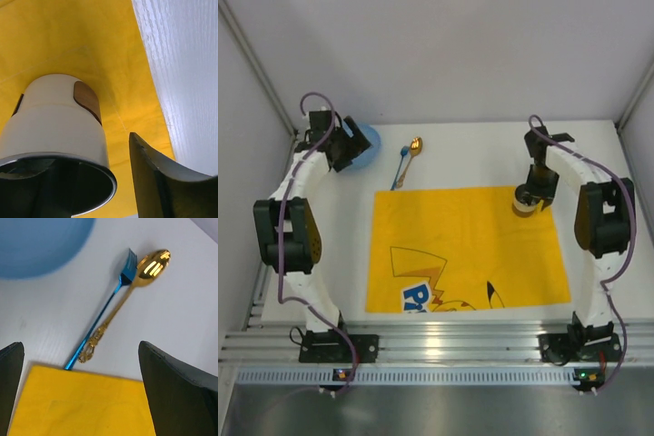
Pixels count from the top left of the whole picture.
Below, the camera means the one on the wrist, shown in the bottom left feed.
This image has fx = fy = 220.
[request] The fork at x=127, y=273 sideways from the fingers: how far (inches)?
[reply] About 2.5 in to the right, I think.
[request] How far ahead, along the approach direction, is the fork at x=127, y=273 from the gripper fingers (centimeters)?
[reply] 16.2 cm forward.
